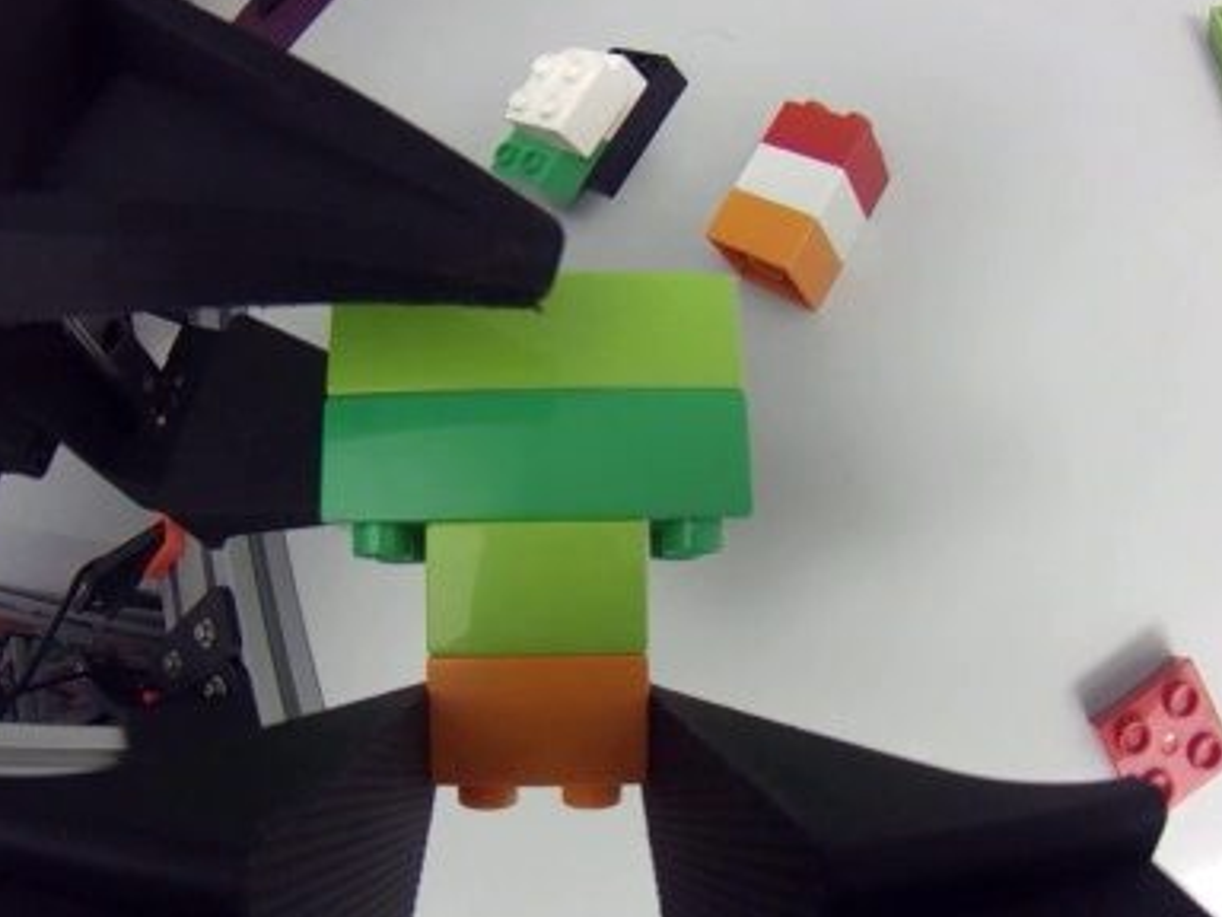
The longest side of the lime brick at pixel (x=536, y=584) is approximately 3.0 centimeters.
From the image, the width of the lime brick at pixel (x=536, y=584) is estimated at 1.8 centimeters.
The actual distance between the orange brick at pixel (x=536, y=717) and the lime brick at pixel (x=536, y=584) is close to 1.9 centimeters.
